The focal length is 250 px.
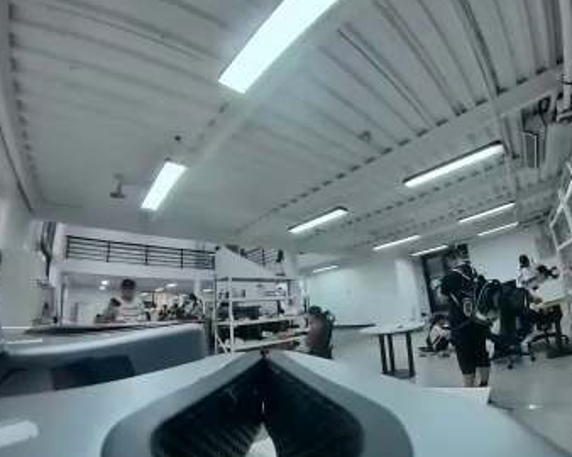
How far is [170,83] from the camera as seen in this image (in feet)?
4.984

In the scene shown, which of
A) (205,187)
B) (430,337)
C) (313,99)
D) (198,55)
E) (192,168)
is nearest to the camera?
(198,55)

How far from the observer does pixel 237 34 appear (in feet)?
4.143

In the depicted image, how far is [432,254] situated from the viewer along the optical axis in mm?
4255

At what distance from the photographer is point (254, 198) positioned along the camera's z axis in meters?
3.506

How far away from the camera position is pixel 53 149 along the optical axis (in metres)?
1.852

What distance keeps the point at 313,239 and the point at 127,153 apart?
3.059 meters

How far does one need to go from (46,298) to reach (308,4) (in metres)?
4.485

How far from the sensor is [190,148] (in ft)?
7.344

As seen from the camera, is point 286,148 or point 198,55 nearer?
point 198,55

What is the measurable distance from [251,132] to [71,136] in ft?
5.393

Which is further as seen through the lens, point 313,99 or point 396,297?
point 396,297

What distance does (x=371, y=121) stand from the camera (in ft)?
7.053

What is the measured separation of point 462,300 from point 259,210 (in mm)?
2935

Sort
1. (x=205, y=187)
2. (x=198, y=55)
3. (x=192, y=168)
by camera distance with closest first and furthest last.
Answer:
(x=198, y=55) < (x=192, y=168) < (x=205, y=187)

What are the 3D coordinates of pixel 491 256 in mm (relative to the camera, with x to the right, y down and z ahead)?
(3631, 501, 3820)

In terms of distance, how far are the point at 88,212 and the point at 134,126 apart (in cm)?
198.6

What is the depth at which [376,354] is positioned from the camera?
397.4 centimetres

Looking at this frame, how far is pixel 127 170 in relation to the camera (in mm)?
2411

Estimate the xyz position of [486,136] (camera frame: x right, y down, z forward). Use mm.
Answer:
(2271, -1026, 2369)

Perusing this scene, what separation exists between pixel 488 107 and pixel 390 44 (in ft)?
4.070

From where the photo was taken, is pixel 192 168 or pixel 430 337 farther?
pixel 430 337

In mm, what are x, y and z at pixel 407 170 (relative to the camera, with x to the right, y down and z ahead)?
(1527, -730, 3007)
